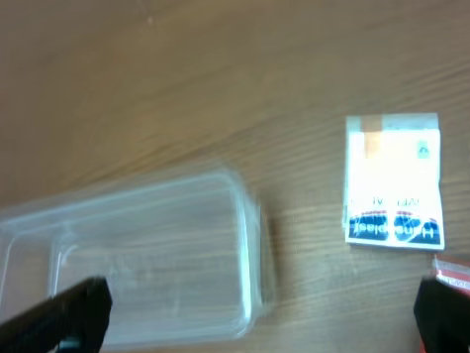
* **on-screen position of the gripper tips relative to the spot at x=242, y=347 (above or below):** above
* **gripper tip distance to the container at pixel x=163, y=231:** 0.324 metres
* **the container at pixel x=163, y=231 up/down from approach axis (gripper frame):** 0.154 metres down
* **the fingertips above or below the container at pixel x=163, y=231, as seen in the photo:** below
